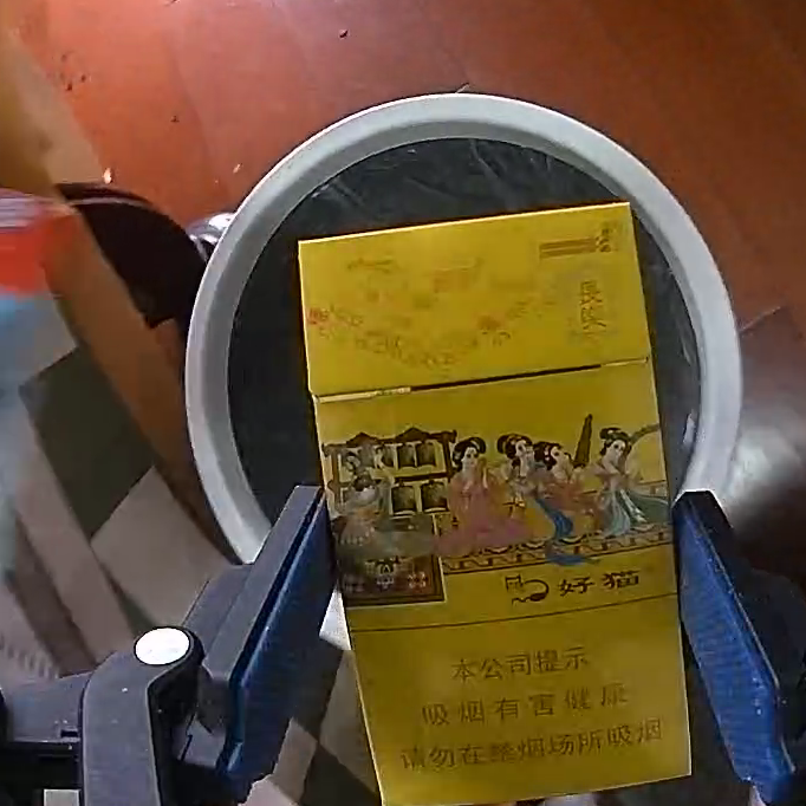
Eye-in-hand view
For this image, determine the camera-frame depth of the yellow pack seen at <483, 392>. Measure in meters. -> ~0.099 m
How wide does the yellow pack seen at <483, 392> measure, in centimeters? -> ~4.8 cm
